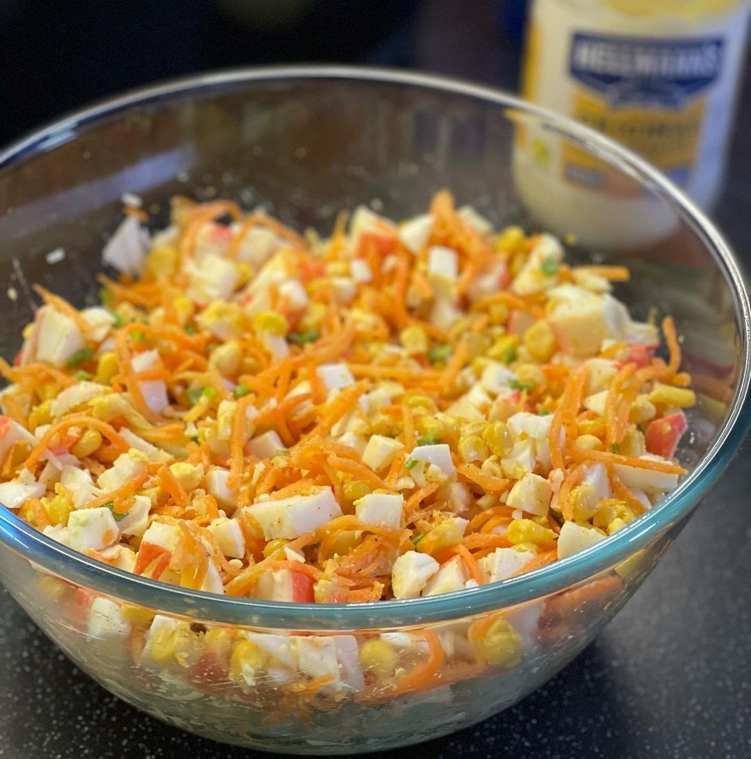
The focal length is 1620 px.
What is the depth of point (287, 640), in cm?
41.2
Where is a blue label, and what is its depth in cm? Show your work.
Pixel: (646, 67)
Edges: (569, 66), (719, 69)
Span in the image = sqrt((719 - 569)^2 + (69 - 66)^2) = 150 px
True span: about 5.6 cm
Distance = focal length * true span / span in the image = 1620 * 5.6 / 150 = 60.5 cm
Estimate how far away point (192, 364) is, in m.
0.518
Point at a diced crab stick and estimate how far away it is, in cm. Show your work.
Pixel: (295, 513)
Edges: (256, 521), (338, 504)
Span in the image = sqrt((338 - 256)^2 + (521 - 504)^2) = 84 px
True span: about 2.3 cm
Distance = focal length * true span / span in the image = 1620 * 2.3 / 84 = 44.4 cm
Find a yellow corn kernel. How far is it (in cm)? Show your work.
Pixel: (673, 396)
Edges: (650, 393), (695, 400)
Span in the image = sqrt((695 - 650)^2 + (400 - 393)^2) = 46 px
True span: about 1.4 cm
Distance = focal length * true span / span in the image = 1620 * 1.4 / 46 = 49.3 cm
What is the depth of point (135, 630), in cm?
41.8
